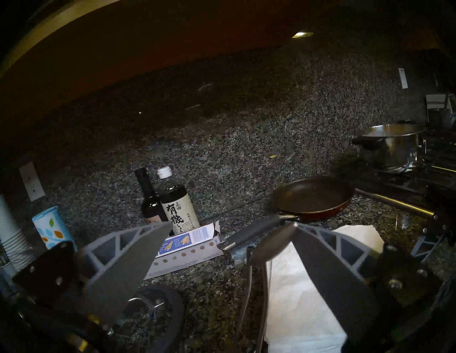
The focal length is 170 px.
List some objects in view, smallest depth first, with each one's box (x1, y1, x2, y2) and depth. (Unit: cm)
1. metal tongs: [233, 222, 298, 353]; 10.4 cm
2. white paper towel: [265, 225, 383, 353]; 15.9 cm
3. cardboard box: [156, 223, 214, 258]; 33.7 cm
4. cardboard box: [144, 221, 223, 280]; 34.4 cm
5. soy sauce bottle: [157, 166, 200, 235]; 39.2 cm
6. dark glass bottle: [134, 167, 168, 223]; 41.7 cm
7. black frying pan: [217, 176, 355, 251]; 44.9 cm

